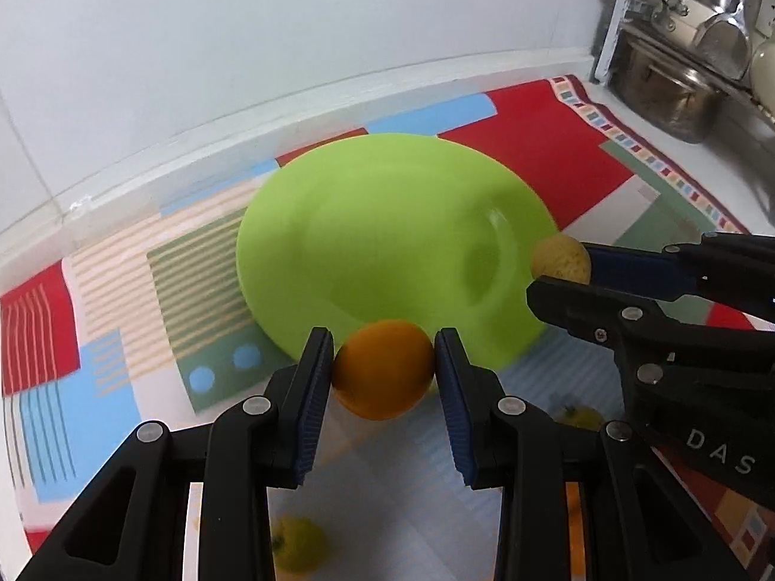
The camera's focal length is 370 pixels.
[INFO] required jaw opening for the small orange seen at column 382, row 371: 3 cm.
[INFO] Euclidean distance the green fruit seen at column 299, row 545 to the small orange seen at column 382, row 371: 10 cm.
